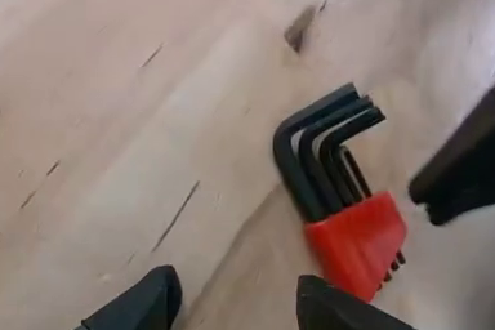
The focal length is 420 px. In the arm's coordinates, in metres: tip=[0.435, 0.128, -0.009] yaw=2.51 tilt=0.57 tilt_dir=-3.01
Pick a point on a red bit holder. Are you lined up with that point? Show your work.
Red bit holder: pixel (353, 228)
Spot straight below the gripper: (226, 291)
Gap right in the image ≈ 0.035 m
Gap up in the image ≈ 0.017 m
Image right, in the arm's axes = (cos(yaw), sin(yaw)) = (cos(2.51), sin(2.51)) = (-0.807, 0.590)
Image up, in the arm's axes = (-sin(yaw), cos(yaw)) = (-0.590, -0.807)
Move = gap right × image right + gap up × image up = 0.035 × (-0.807, 0.590) + 0.017 × (-0.590, -0.807) = (-0.038, 0.007) m
New position = tip + move = (0.435, 0.128) + (-0.038, 0.007) = (0.397, 0.135) m
Distance to move = √((-0.038)² + 0.007²) = 0.039 m
Lined up (within 0.02 m)? 0.039 ≥ 0.02, so no
